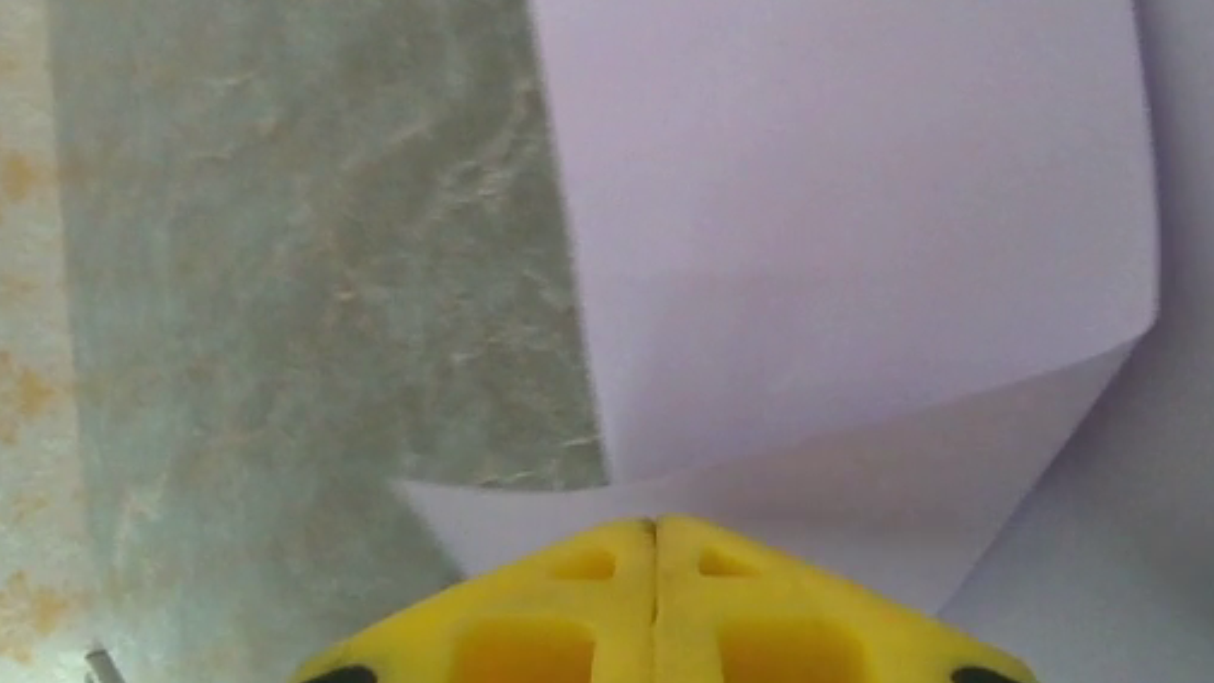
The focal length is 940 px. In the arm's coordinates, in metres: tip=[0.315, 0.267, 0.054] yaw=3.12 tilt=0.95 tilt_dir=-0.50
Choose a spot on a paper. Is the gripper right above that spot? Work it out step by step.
Paper: at (1128, 580)
Going straight down, the gripper lands at: (895, 482)
Gap right in the picture ~ 0.028 m
Gap up in the picture ~ -0.003 m
Picture right, in the arm's axes = (cos(yaw), sin(yaw)) = (cos(3.12), sin(3.12)) = (-1.000, 0.022)
Picture up, in the arm's axes = (-sin(yaw), cos(yaw)) = (-0.022, -1.000)
Move = gap right * picture right + gap up * picture up = 0.028 * (-1.000, 0.022) + (-0.003) * (-0.022, -1.000) = (-0.028, 0.004) m
Goal = tip + move = (0.315, 0.267) + (-0.028, 0.004) = (0.287, 0.271) m
Length of the move = sqrt((-0.028)**2 + 0.004**2) = 0.028 m
Lined up (within 0.02 m)? 0.028 >= 0.02, so no
